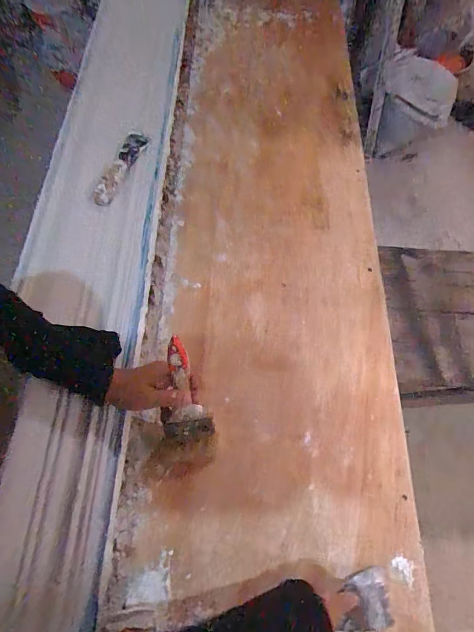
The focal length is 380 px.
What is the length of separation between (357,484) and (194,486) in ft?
0.727

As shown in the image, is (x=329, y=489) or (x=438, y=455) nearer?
(x=329, y=489)

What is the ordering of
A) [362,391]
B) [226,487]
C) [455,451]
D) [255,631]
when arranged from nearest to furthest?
1. [255,631]
2. [226,487]
3. [362,391]
4. [455,451]

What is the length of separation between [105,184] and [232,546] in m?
0.558

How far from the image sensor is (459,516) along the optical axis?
3.980 feet

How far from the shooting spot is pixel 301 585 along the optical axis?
39.6cm

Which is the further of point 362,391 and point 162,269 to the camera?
point 162,269

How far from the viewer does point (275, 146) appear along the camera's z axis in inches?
31.85

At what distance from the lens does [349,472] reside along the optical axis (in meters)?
0.518

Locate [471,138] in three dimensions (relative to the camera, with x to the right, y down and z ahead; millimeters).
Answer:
(1223, -926, 1964)

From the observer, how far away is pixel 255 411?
0.550 metres

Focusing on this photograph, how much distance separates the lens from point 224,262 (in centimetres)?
65.6

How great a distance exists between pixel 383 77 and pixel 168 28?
140.5cm

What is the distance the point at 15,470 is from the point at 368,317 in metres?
0.548

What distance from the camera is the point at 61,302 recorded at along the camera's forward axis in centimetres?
58.2

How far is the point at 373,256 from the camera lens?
67.0 centimetres

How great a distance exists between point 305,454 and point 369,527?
4.69 inches

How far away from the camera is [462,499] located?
123.3 centimetres

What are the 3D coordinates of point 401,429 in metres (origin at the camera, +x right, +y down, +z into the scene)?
(0.238, 0.164, 0.545)

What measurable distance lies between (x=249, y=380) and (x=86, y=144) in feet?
1.536

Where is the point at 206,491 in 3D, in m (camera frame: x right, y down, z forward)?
(-0.041, 0.234, 0.503)

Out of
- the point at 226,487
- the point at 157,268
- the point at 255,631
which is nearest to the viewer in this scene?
the point at 255,631
